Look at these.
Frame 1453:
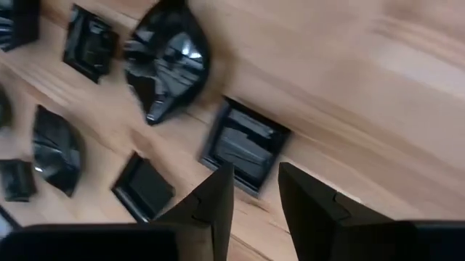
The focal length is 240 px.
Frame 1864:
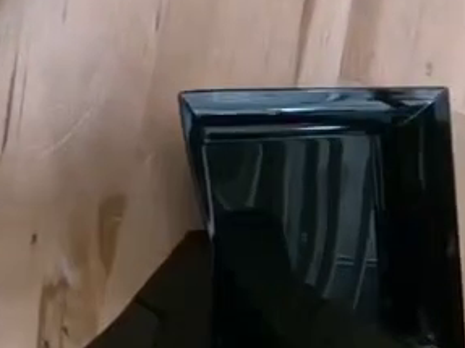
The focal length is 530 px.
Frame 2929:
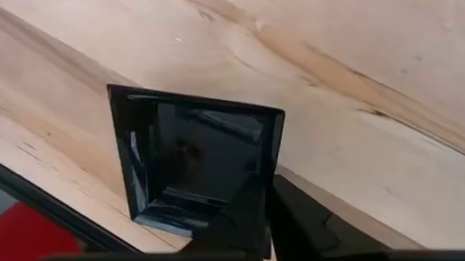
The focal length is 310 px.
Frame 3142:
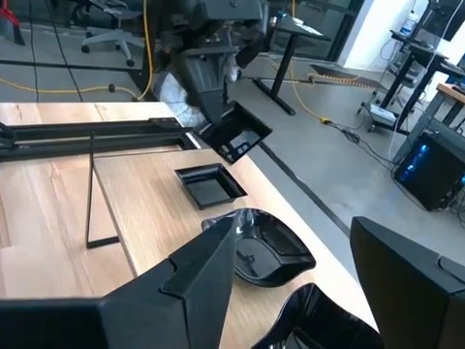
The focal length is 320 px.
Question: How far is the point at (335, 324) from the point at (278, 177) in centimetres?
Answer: 201.3 centimeters.

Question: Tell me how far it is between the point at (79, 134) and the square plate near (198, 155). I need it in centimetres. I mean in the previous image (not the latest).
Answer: 6.7 centimeters.

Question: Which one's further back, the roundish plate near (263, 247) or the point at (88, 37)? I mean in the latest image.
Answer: The point at (88, 37).

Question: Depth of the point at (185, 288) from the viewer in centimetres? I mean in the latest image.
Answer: 6.2 centimeters.

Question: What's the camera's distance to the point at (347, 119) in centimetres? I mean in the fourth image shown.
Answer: 342.9 centimeters.

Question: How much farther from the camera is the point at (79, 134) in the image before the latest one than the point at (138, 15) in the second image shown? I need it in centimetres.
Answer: 4.1 centimeters.

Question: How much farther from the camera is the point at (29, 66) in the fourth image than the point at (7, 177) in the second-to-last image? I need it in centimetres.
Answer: 228.6 centimeters.

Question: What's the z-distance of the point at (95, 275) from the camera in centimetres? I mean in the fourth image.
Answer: 41.7 centimeters.

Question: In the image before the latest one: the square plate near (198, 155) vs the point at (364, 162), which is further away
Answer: The square plate near (198, 155).

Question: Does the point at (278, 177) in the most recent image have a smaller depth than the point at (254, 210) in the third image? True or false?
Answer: False.

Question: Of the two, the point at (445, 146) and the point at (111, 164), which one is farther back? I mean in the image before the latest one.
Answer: The point at (111, 164).

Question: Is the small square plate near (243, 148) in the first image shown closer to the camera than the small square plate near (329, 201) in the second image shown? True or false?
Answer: False.

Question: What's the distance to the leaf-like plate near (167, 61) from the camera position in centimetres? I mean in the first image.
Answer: 18.8 centimeters.

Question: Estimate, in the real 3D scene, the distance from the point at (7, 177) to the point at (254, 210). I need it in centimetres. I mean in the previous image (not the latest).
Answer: 18.3 centimeters.

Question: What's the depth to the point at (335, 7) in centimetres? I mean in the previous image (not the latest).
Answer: 8.9 centimeters.

